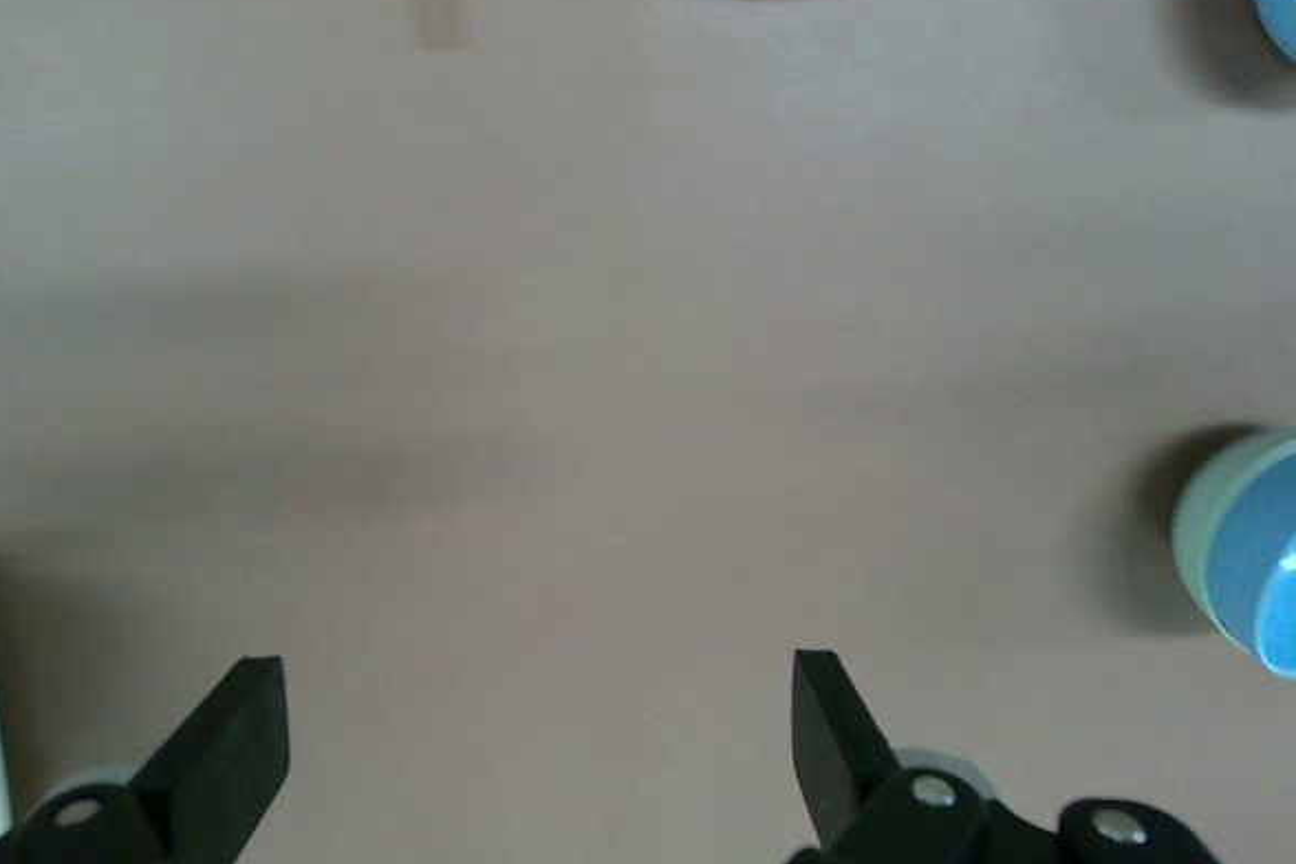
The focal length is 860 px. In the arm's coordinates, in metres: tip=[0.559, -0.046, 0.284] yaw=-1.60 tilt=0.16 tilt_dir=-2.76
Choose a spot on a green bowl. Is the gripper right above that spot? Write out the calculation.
Green bowl: at (1202, 523)
Going straight down, the gripper lands at: (540, 335)
Error right in the image ≈ 0.350 m
Error up in the image ≈ -0.107 m
Image right, in the arm's axes = (cos(yaw), sin(yaw)) = (cos(-1.60), sin(-1.60)) = (-0.029, -1.000)
Image up, in the arm's axes = (-sin(yaw), cos(yaw)) = (1.000, -0.029)
Move = error right * image right + error up * image up = 0.350 * (-0.029, -1.000) + (-0.107) * (1.000, -0.029) = (-0.117, -0.347) m
New position = tip + move = (0.559, -0.046) + (-0.117, -0.347) = (0.442, -0.393) m
Distance to move = sqrt((-0.117)^2 + (-0.347)^2) = 0.366 m
Lined up (within 0.02 m)? 0.366 >= 0.02, so no
